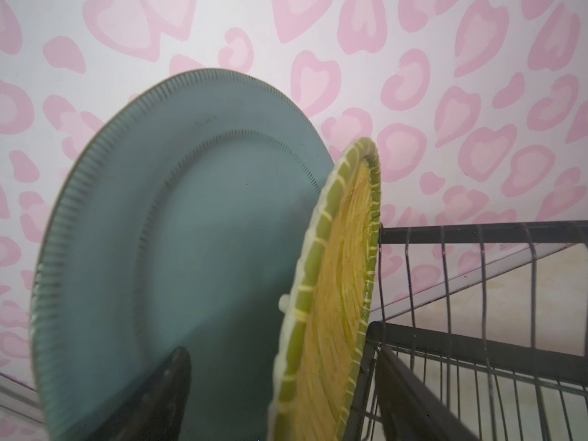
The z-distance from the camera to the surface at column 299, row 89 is 28.1 centimetres.
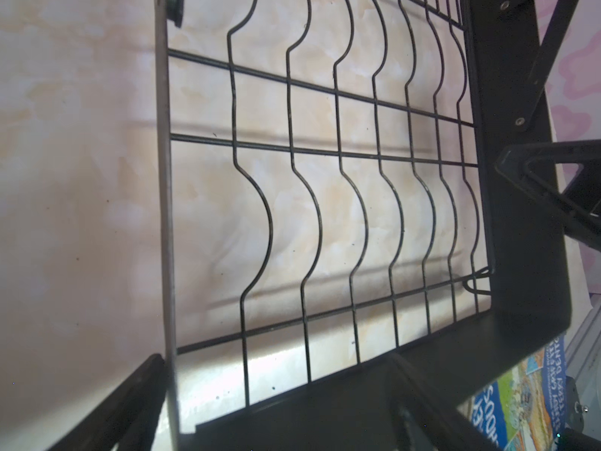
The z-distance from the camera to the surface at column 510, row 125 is 23.8 centimetres.
